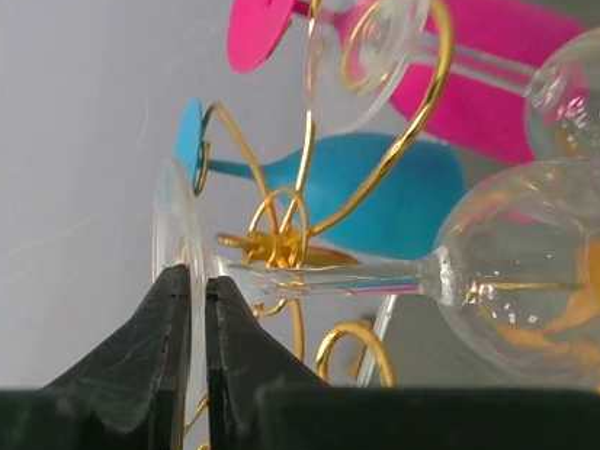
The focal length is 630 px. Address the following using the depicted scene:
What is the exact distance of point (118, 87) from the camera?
0.59 meters

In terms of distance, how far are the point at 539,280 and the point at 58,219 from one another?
510 millimetres

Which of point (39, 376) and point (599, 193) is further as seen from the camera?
point (39, 376)

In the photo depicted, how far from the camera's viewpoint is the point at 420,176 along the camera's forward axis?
0.39 m

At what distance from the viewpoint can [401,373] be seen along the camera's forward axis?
67.2 centimetres

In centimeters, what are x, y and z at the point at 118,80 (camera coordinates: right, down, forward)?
(-17.6, -14.0, 58.7)

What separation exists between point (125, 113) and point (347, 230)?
314 mm

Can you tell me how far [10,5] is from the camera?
52.6cm

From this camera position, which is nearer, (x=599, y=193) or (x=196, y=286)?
(x=196, y=286)

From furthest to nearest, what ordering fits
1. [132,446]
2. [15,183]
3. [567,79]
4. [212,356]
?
[15,183] → [567,79] → [212,356] → [132,446]

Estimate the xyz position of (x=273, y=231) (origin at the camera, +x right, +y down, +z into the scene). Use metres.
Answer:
(-0.013, 0.003, 0.283)

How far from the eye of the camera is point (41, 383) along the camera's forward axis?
2.066 ft

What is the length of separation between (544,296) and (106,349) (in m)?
0.13

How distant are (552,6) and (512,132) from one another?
1.078ft

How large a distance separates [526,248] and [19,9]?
0.51 m

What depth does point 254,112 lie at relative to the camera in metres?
0.66

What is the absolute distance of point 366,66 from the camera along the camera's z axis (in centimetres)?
20.3

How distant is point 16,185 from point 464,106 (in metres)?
0.43

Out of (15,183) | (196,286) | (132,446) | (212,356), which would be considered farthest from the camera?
(15,183)

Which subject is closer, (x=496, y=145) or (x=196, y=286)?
(x=196, y=286)

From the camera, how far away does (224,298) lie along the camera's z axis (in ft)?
0.39

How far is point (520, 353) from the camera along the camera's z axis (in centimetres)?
19.0

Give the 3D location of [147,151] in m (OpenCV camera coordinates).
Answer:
(-0.155, -0.074, 0.620)
